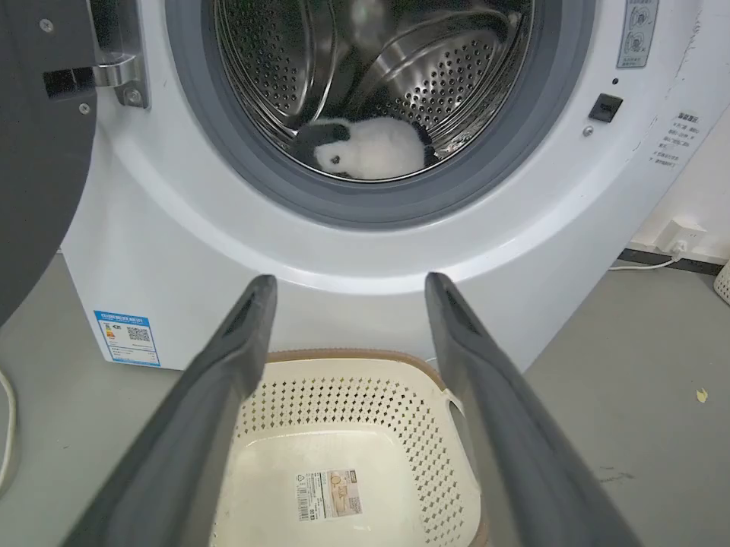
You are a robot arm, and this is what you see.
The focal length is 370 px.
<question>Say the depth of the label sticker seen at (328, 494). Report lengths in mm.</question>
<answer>~481mm</answer>
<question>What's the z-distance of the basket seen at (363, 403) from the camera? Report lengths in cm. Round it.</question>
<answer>~53cm</answer>
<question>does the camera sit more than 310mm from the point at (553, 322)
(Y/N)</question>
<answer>Y</answer>
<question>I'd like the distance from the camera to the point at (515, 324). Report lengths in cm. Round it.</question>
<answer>~48cm</answer>
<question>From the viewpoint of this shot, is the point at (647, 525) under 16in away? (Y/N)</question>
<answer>N</answer>
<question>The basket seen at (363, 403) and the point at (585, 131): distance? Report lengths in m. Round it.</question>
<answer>~0.43m</answer>
